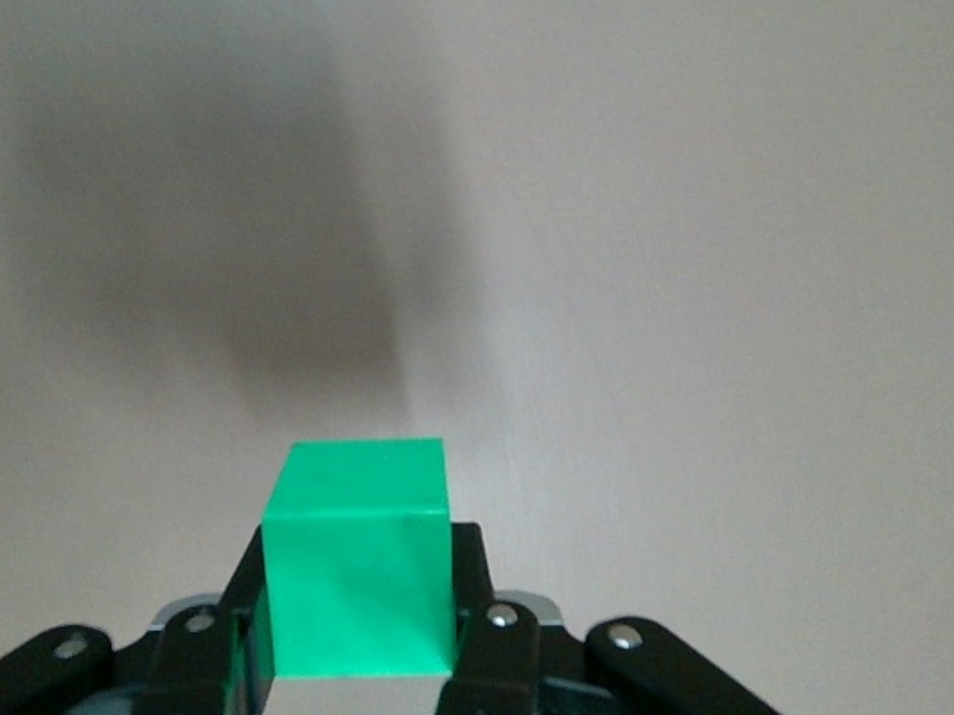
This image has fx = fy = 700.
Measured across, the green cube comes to 33 mm.
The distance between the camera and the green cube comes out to 124 mm.
